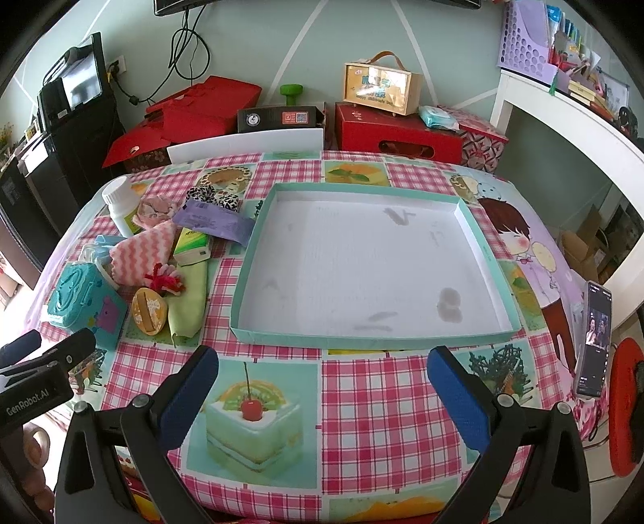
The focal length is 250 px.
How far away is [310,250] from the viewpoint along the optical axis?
0.285 metres

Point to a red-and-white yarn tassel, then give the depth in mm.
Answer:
(167,280), 235 mm

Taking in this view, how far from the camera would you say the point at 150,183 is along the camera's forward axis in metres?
0.412

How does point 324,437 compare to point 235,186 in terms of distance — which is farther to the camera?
point 235,186

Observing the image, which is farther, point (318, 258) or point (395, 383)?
point (318, 258)

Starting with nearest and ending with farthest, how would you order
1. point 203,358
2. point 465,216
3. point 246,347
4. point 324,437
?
point 203,358 < point 324,437 < point 246,347 < point 465,216

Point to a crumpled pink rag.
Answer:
(155,210)

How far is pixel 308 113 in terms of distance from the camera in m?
0.457

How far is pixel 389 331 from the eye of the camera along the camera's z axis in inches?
8.83

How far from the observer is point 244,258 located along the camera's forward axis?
246mm

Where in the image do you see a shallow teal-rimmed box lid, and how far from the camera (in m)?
[258,246], 0.282 m

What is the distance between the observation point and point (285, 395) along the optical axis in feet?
0.628

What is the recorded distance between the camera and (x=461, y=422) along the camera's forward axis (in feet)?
0.216

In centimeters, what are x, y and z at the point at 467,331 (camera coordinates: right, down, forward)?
(15.2, 5.6, 22.0)

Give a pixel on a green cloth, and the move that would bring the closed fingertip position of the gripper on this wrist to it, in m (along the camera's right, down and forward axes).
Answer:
[189, 298], offset (-0.142, -0.013, 0.109)

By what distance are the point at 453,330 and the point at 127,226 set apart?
0.452 metres

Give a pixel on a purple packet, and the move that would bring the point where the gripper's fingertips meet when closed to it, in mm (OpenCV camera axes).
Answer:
(215,222), offset (-130, -104, 150)

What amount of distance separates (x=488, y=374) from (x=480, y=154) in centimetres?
66.3

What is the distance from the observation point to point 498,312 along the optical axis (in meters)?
0.228

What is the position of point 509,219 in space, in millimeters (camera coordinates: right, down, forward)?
(336, -103, 336)

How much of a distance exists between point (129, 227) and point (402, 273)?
1.276ft

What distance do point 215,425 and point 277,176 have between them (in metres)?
0.377

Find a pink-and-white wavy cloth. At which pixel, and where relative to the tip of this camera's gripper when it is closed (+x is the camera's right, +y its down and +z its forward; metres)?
[141,250], offset (-0.219, -0.069, 0.112)
